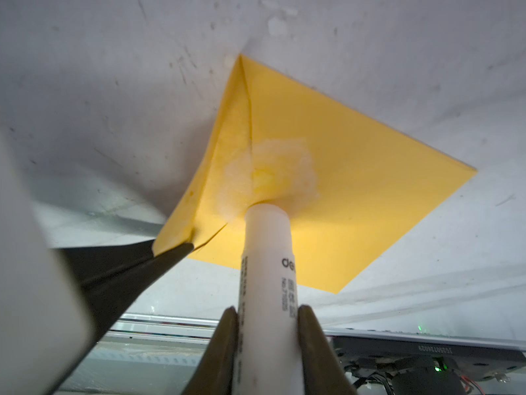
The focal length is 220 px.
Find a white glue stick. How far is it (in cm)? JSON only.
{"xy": [268, 359], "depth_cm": 7.1}
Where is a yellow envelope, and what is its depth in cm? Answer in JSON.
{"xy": [297, 152], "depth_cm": 9.5}
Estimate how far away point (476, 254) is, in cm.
13.3
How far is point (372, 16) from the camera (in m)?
0.066
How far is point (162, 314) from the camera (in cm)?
19.9
